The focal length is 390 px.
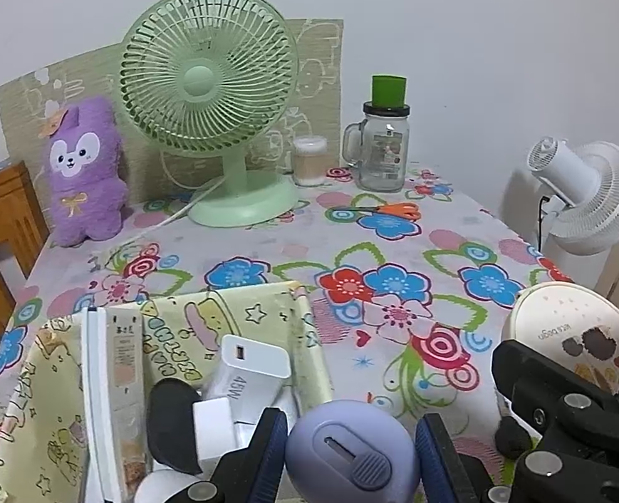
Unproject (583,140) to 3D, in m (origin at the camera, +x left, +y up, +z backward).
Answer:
(-0.741, 0.350, -0.849)

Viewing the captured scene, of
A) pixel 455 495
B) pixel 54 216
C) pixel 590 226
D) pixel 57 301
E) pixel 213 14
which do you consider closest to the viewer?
pixel 455 495

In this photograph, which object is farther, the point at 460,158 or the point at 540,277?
the point at 460,158

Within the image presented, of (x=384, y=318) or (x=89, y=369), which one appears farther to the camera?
(x=384, y=318)

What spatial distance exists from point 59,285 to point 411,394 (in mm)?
457

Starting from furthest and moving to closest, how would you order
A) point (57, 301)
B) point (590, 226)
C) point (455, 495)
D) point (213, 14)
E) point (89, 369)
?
point (590, 226) > point (57, 301) > point (213, 14) > point (89, 369) > point (455, 495)

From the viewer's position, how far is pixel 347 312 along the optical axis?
14.55 inches

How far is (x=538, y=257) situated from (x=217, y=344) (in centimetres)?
42.1

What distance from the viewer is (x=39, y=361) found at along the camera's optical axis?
0.684ft

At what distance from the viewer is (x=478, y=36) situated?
2.121 feet

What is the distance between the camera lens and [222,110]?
41.1cm

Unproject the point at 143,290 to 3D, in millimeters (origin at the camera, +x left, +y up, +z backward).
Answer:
(190, -39, -411)

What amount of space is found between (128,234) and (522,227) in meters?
0.944

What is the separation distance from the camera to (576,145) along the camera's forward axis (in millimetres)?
853

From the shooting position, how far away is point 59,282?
448mm

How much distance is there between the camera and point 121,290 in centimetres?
42.0

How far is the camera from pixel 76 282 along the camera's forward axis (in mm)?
444

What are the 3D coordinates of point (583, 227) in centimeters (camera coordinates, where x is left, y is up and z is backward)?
(-58.0, 7.7, -67.7)

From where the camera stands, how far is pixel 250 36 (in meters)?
0.374

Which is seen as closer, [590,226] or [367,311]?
[367,311]

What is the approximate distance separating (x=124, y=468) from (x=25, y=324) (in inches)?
12.28

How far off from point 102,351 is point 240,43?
33.9 centimetres

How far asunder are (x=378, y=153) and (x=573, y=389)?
544 mm
